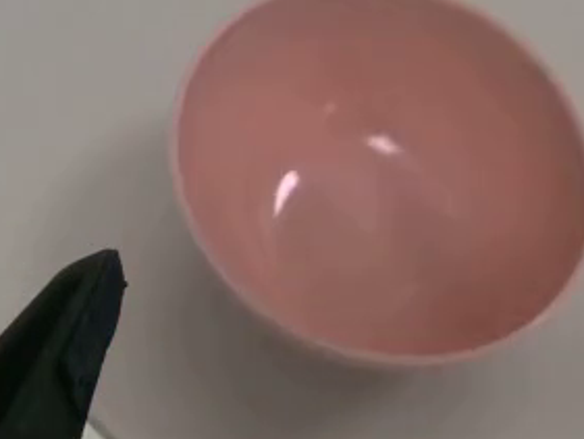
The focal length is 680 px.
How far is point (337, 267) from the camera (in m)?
0.28
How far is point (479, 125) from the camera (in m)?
0.28
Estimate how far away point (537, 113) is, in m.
0.26
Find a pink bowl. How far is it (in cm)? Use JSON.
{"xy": [383, 167], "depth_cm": 29.6}
